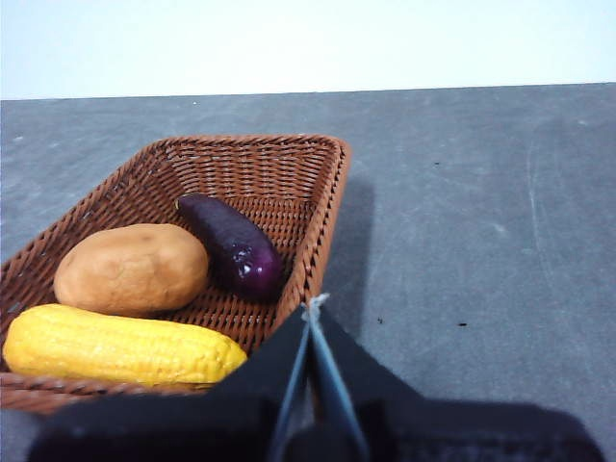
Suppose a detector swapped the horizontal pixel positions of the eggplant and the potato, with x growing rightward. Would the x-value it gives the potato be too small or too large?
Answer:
too large
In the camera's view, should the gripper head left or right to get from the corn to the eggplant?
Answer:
right
